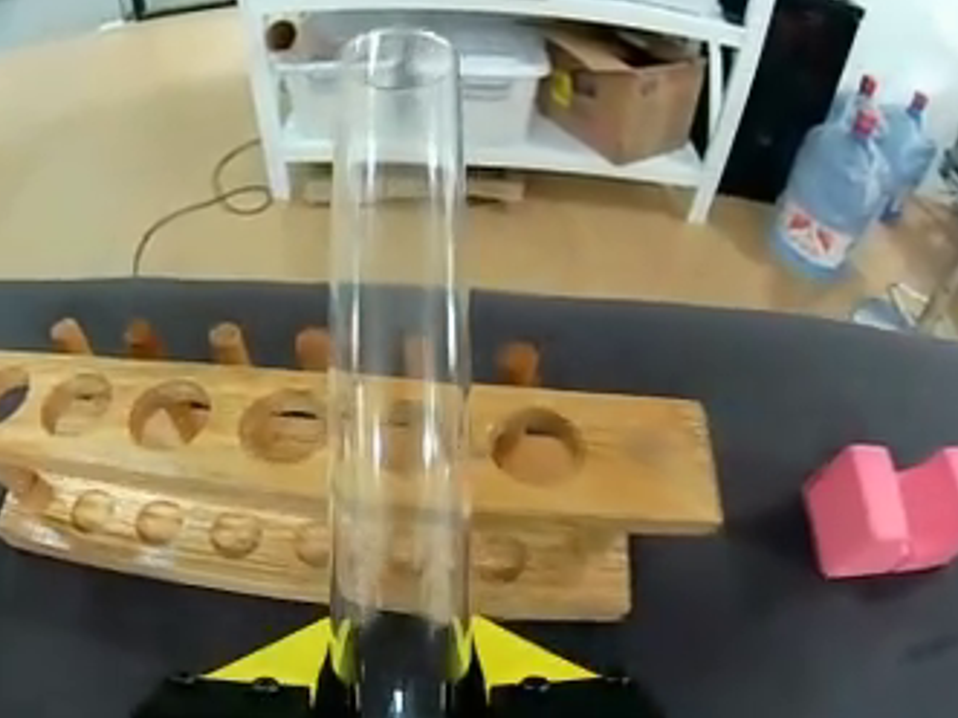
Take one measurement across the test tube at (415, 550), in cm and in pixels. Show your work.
Real size ≈ 2.2 cm
Edges: (331, 550), (467, 550)
Size in the image = 467 - 331 = 136 px
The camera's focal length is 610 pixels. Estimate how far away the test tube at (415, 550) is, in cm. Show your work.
Distance = focal length * real size / size in the image = 610 * 2.2 / 136 = 9.9 cm
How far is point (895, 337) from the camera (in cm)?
28.0
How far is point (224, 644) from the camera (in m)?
0.193
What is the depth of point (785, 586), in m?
0.202
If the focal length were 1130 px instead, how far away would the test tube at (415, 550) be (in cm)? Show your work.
Distance = focal length * real size / size in the image = 1130 * 2.2 / 136 = 18.3 cm
